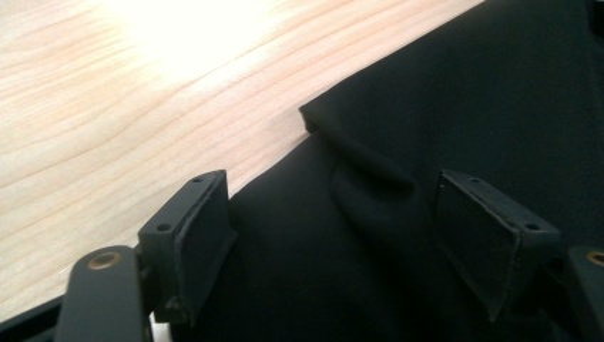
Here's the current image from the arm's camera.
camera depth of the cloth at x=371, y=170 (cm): 12
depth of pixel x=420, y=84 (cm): 16
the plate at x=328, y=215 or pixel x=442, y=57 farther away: can't see any plate
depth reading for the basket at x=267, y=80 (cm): can't see any basket
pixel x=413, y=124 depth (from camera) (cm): 15
